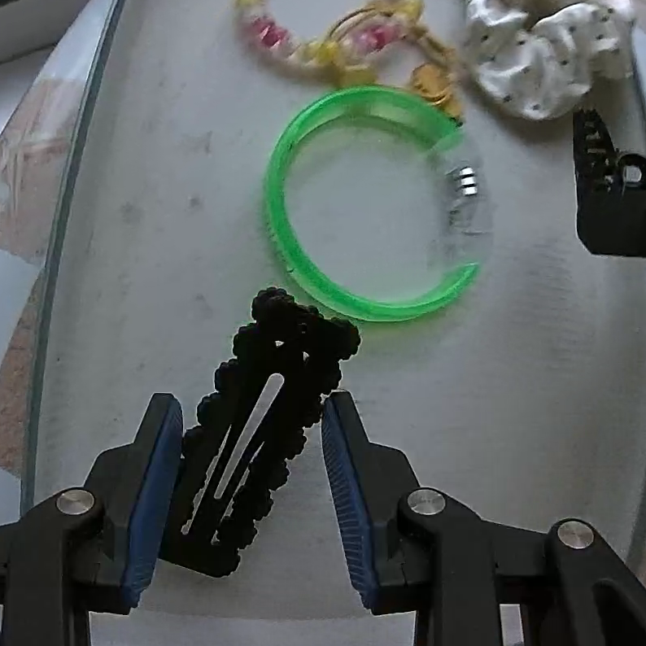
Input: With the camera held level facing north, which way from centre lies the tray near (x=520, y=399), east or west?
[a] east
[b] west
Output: [a]
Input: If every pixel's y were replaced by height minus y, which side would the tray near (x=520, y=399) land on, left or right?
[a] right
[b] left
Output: [a]
